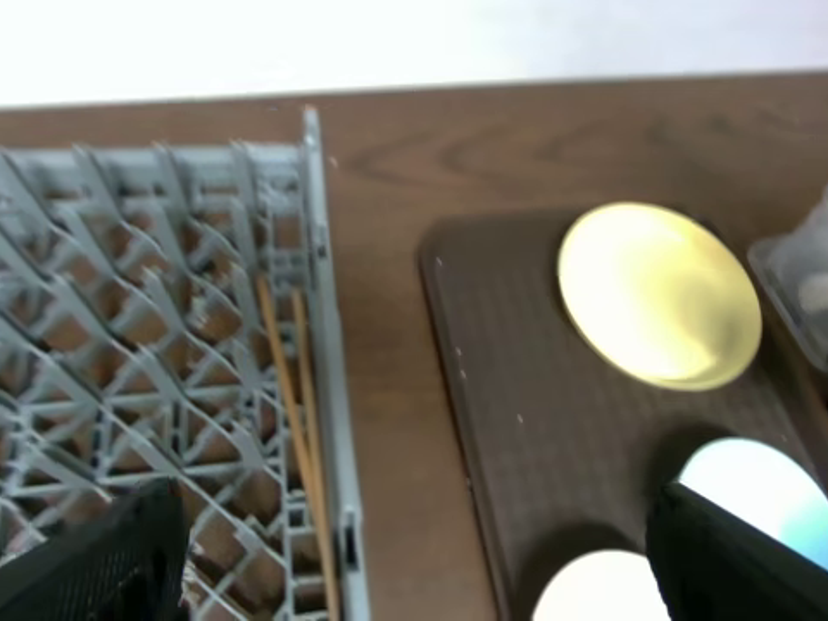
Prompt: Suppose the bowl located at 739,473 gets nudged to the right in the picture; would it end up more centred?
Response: no

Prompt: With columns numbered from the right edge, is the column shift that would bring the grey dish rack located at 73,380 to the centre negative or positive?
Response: negative

